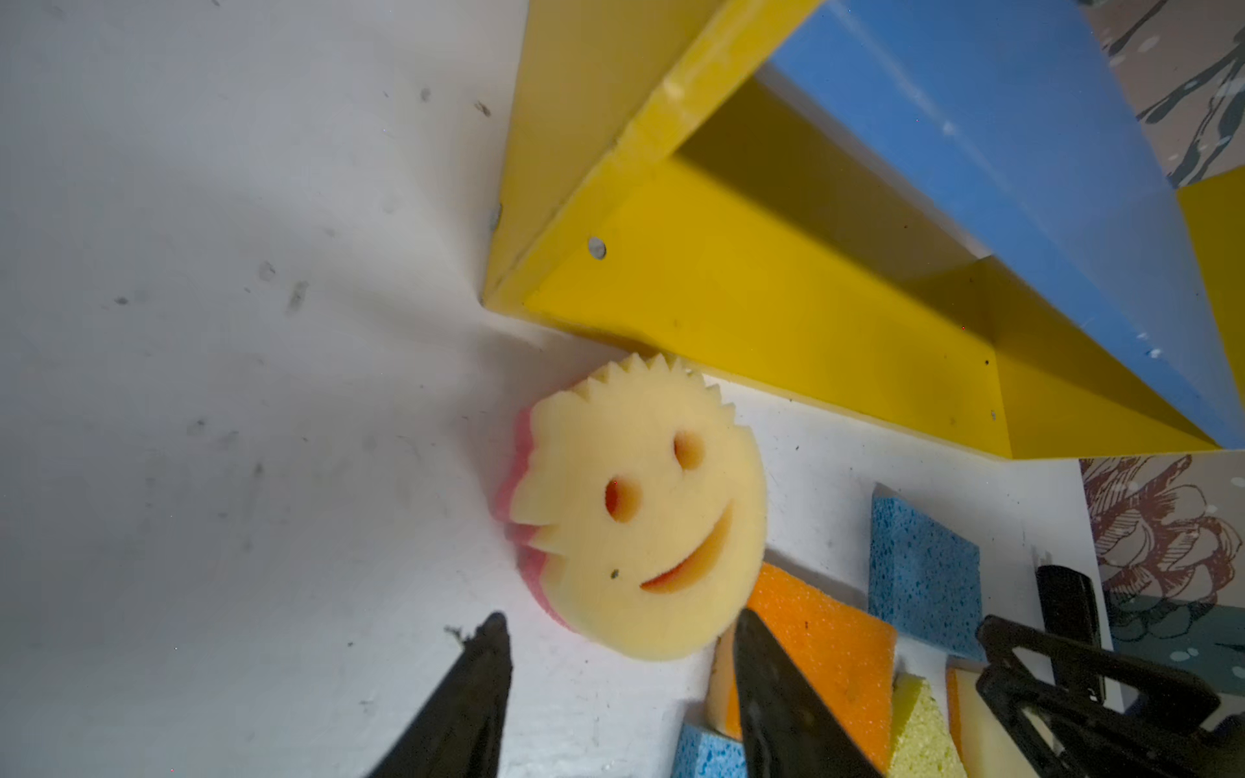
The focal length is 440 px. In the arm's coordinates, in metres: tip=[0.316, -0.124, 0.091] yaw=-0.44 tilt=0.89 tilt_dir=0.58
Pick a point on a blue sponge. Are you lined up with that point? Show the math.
Blue sponge: at (923, 563)
Where the gripper would land if lowered vertically: (494, 581)
Offset right in the image: about 0.286 m
Offset up in the image: about -0.013 m (measured in the arm's xy plane; from this camera angle, the point appears above the landing spot)
Image right, in the arm's axes = (cos(yaw), sin(yaw)) = (cos(-0.44), sin(-0.44)) = (0.905, -0.426)
Image up, in the arm's axes = (-sin(yaw), cos(yaw)) = (0.426, 0.905)
Move = offset right * image right + offset up * image up = 0.286 * (0.905, -0.426) + (-0.013) * (0.426, 0.905) = (0.253, -0.134) m
Target = tip + move = (0.316, -0.124) + (0.253, -0.134) = (0.569, -0.258) m
Distance to move = sqrt(0.253^2 + (-0.134)^2) = 0.286 m
Lined up (within 0.02 m)? 0.286 >= 0.02, so no
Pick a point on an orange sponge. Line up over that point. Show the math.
Orange sponge: at (840, 646)
Where the gripper would land if lowered vertically: (494, 581)
Offset right in the image: about 0.180 m
Offset up in the image: about -0.044 m
Image right, in the arm's axes = (cos(yaw), sin(yaw)) = (cos(-0.44), sin(-0.44)) = (0.905, -0.426)
Image up, in the arm's axes = (-sin(yaw), cos(yaw)) = (0.426, 0.905)
Move = offset right * image right + offset up * image up = 0.180 * (0.905, -0.426) + (-0.044) * (0.426, 0.905) = (0.144, -0.116) m
Target = tip + move = (0.316, -0.124) + (0.144, -0.116) = (0.460, -0.240) m
Distance to move = sqrt(0.144^2 + (-0.116)^2) = 0.185 m
Lined up before moving (within 0.02 m)? 0.185 >= 0.02, so no
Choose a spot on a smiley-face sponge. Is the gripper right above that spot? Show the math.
Smiley-face sponge: at (637, 487)
Where the gripper would land if lowered vertically: (494, 581)
Offset right in the image: about 0.040 m
Offset up in the image: about 0.031 m
Image right, in the arm's axes = (cos(yaw), sin(yaw)) = (cos(-0.44), sin(-0.44)) = (0.905, -0.426)
Image up, in the arm's axes = (-sin(yaw), cos(yaw)) = (0.426, 0.905)
Move = offset right * image right + offset up * image up = 0.040 * (0.905, -0.426) + 0.031 * (0.426, 0.905) = (0.049, 0.011) m
Target = tip + move = (0.316, -0.124) + (0.049, 0.011) = (0.365, -0.113) m
Distance to move = sqrt(0.049^2 + 0.011^2) = 0.050 m
Lined up (within 0.02 m)? 0.050 >= 0.02, so no
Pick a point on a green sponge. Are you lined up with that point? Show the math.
Green sponge: at (923, 754)
Where the gripper would land if lowered vertically: (494, 581)
Offset right in the image: about 0.256 m
Offset up in the image: about -0.109 m
Image right, in the arm's axes = (cos(yaw), sin(yaw)) = (cos(-0.44), sin(-0.44)) = (0.905, -0.426)
Image up, in the arm's axes = (-sin(yaw), cos(yaw)) = (0.426, 0.905)
Move = offset right * image right + offset up * image up = 0.256 * (0.905, -0.426) + (-0.109) * (0.426, 0.905) = (0.185, -0.208) m
Target = tip + move = (0.316, -0.124) + (0.185, -0.208) = (0.501, -0.332) m
Distance to move = sqrt(0.185^2 + (-0.208)^2) = 0.278 m
Lined up (within 0.02 m)? 0.278 >= 0.02, so no
